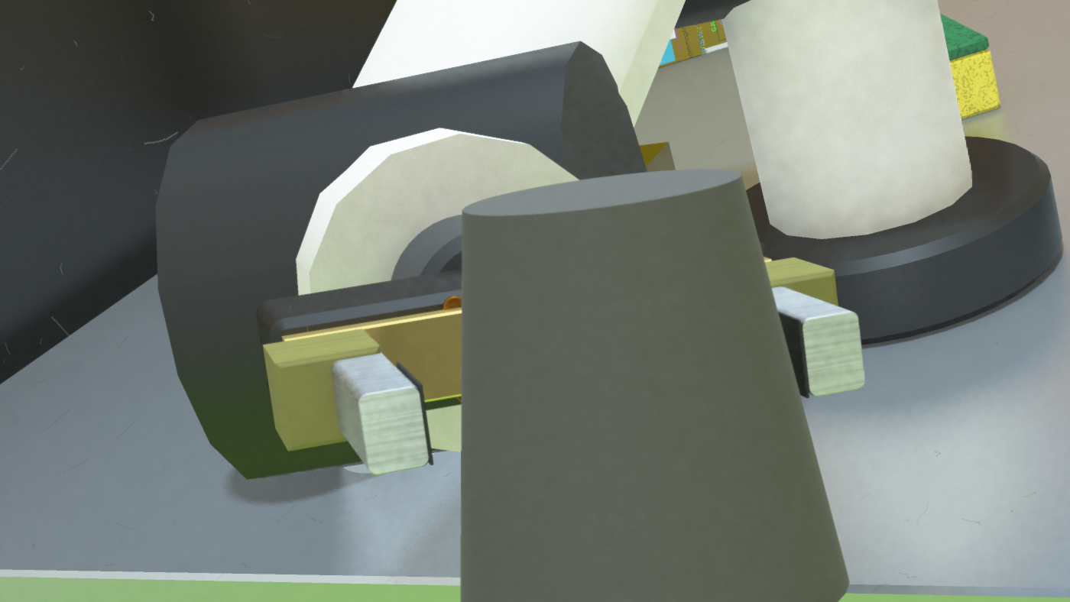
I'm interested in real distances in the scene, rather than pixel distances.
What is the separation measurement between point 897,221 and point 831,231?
2.6cm

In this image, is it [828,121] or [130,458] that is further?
[130,458]

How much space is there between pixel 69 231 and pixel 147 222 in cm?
6.3

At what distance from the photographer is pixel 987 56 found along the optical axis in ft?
3.457

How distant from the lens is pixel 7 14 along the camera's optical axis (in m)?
1.123

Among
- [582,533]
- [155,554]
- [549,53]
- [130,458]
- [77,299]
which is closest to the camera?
[582,533]

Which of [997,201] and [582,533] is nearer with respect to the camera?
[582,533]

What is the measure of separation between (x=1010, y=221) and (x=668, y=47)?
1.588ft

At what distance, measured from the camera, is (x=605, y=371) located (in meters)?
0.381

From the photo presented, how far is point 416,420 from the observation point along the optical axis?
0.411 meters

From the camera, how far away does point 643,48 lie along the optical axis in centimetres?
66.6

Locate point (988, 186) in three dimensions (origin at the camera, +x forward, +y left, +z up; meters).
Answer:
(0.865, -0.179, 0.045)

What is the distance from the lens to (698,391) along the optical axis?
383 millimetres

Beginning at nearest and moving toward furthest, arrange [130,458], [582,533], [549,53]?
[582,533] → [549,53] → [130,458]

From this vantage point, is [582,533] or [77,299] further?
[77,299]

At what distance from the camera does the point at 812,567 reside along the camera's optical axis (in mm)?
394

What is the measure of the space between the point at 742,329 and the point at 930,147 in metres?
0.477

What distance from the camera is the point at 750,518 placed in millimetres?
386

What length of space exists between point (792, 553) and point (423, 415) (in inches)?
2.90

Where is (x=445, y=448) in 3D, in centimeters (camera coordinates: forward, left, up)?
(57.2, 2.3, -3.9)

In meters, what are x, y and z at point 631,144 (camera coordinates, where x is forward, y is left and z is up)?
(0.656, -0.029, 0.047)

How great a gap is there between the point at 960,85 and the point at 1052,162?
0.094 metres

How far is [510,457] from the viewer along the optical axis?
1.280 ft
